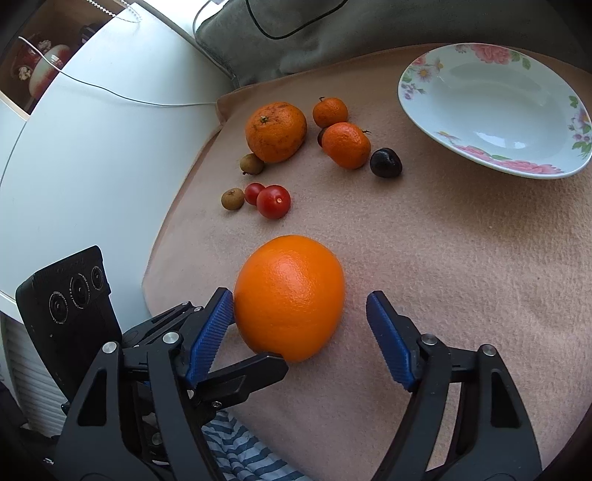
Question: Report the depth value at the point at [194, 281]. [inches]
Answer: 9.8

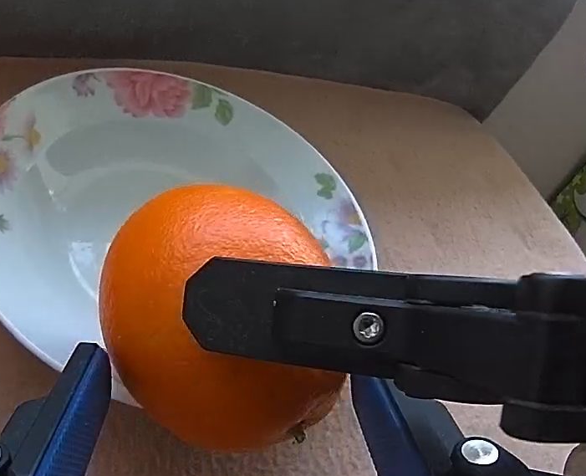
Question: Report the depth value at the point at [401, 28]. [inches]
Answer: 13.8

